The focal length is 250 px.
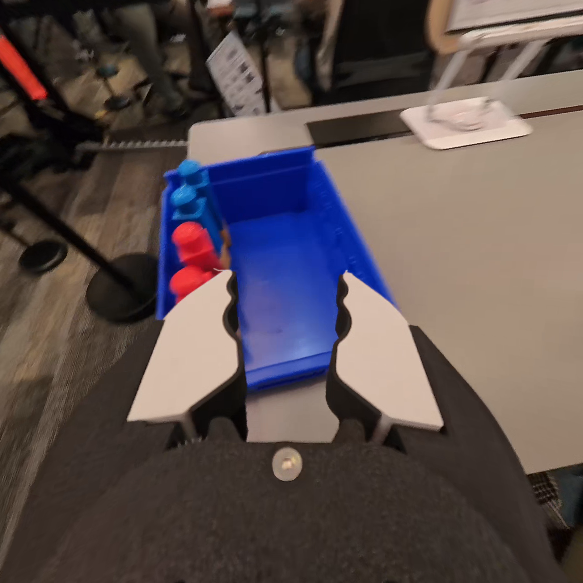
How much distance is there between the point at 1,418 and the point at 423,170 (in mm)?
1666

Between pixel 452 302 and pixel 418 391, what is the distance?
0.325 meters

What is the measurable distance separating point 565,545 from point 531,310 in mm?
269

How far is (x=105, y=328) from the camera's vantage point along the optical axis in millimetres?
1159

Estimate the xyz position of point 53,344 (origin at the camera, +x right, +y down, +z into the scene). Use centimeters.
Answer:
(-109.2, 24.0, 113.2)

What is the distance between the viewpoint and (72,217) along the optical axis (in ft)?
5.103

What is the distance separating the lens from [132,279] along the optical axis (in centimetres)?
120.9

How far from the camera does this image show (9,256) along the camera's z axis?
141.0cm

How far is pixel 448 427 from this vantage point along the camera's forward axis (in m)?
0.060

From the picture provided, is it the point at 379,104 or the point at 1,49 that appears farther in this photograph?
the point at 1,49

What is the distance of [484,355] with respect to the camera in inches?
11.83

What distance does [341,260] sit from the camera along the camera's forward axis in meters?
0.321

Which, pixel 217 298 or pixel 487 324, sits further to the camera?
pixel 487 324

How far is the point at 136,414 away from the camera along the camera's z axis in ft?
0.199

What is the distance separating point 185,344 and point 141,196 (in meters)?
1.925

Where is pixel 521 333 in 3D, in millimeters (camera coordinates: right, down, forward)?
(287, 52, 312)

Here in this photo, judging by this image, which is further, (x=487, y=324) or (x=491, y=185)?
(x=491, y=185)
